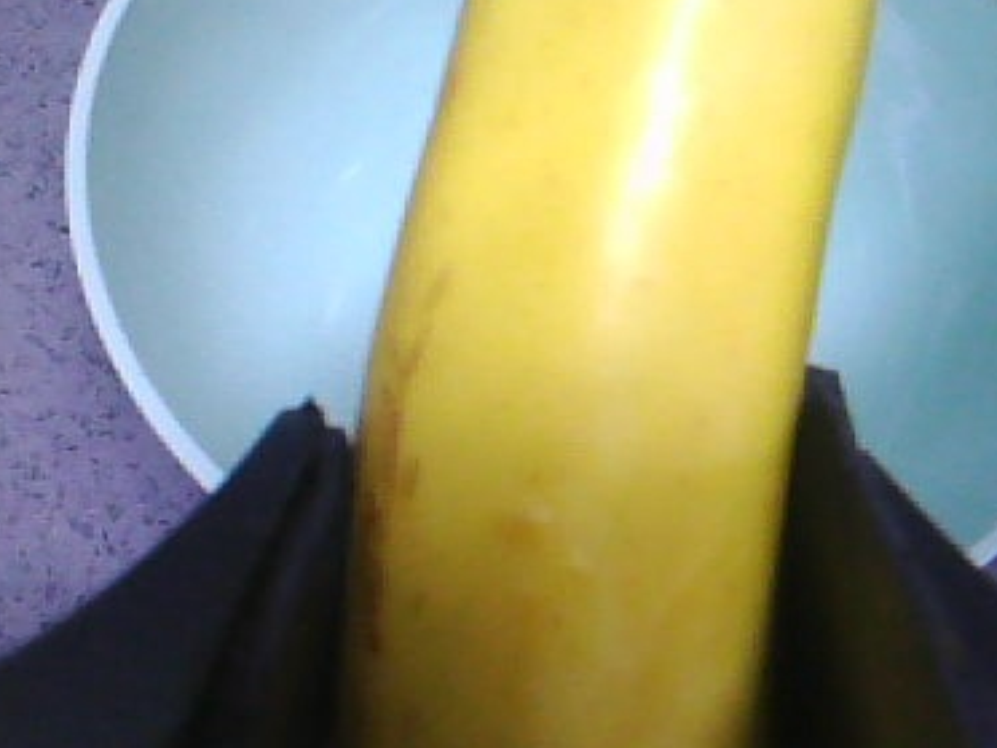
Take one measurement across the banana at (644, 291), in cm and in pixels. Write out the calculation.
Actual span ≈ 3.5 cm
Opposite edges: (399, 256), (812, 316)
Span in the image = √((812 − 399)² + (316 − 256)²) = 417 px
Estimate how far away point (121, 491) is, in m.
0.29
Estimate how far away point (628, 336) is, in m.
0.10
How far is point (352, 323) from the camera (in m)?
0.30
